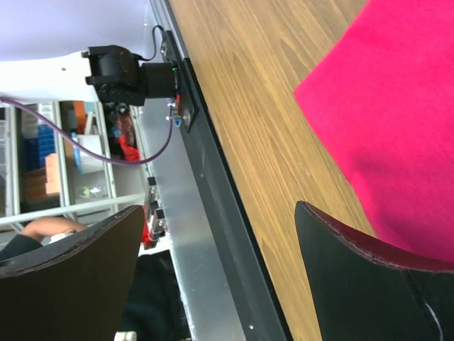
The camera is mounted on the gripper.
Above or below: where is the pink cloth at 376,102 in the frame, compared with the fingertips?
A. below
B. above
B.
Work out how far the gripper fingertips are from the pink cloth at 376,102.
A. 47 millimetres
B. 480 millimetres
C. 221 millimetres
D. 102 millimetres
D.
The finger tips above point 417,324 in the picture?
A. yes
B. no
A.
